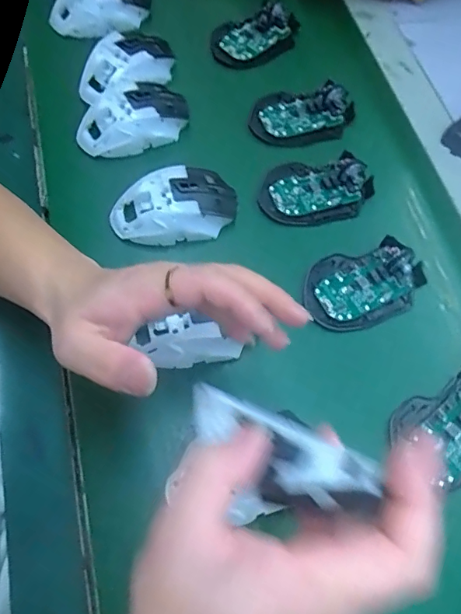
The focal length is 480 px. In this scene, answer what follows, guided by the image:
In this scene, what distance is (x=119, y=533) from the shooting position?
1.152 ft

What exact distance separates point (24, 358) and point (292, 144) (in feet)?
1.118

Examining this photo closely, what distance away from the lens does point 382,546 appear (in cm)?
17.7

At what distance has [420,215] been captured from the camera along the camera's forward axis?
0.496 meters

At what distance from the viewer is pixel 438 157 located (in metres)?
0.534

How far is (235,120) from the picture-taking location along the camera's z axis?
522 mm

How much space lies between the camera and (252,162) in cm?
50.1

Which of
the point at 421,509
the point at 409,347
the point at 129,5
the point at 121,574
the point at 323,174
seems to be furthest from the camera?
the point at 129,5

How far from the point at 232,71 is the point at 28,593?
1.769 ft

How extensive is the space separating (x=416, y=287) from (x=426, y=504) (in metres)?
0.305

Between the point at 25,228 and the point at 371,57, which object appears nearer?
the point at 25,228

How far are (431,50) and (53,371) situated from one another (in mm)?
589

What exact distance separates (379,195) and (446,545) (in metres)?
0.324

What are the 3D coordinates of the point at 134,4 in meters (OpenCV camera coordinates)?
(-0.111, -0.349, 0.554)

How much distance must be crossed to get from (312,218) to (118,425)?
0.877 ft

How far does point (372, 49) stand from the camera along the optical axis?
23.80 inches

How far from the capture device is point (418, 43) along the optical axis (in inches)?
23.96

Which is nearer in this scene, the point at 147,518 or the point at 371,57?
the point at 147,518

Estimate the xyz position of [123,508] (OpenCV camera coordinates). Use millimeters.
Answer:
(-79, 149, 359)

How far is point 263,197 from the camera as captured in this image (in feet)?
1.588

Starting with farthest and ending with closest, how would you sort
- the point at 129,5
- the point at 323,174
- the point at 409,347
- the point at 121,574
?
the point at 129,5 > the point at 323,174 > the point at 409,347 > the point at 121,574

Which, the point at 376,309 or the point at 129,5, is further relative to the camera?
the point at 129,5

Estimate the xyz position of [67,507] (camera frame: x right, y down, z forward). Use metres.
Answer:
(-0.120, 0.148, 0.358)
